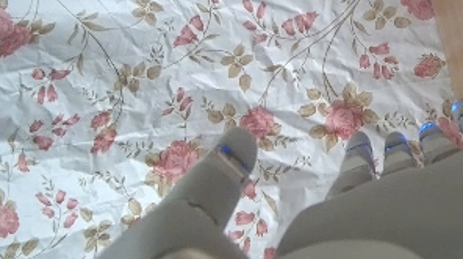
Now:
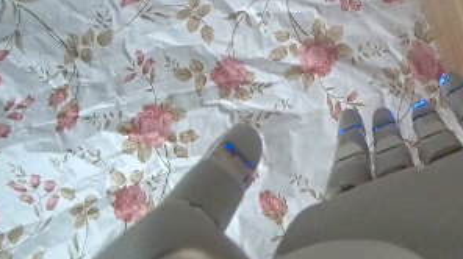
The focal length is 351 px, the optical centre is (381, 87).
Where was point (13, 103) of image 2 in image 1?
[60, 119]
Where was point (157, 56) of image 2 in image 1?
[195, 96]
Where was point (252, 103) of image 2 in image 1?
[274, 155]
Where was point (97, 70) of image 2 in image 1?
[140, 101]
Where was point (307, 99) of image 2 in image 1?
[327, 159]
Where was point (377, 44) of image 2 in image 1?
[404, 115]
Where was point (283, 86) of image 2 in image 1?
[306, 143]
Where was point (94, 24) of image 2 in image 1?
[147, 58]
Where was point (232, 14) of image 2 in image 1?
[270, 67]
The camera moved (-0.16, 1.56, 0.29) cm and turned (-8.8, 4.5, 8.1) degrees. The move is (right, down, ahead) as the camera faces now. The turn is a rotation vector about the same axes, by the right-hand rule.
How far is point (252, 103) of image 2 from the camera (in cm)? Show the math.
Same point in image 1: (274, 155)
Lens distortion: small, but non-square pixels can throw off triangulation
Depth: about 48.4 cm
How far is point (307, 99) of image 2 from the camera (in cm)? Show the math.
Same point in image 1: (327, 159)
Lens distortion: small, but non-square pixels can throw off triangulation
Depth: about 49.1 cm
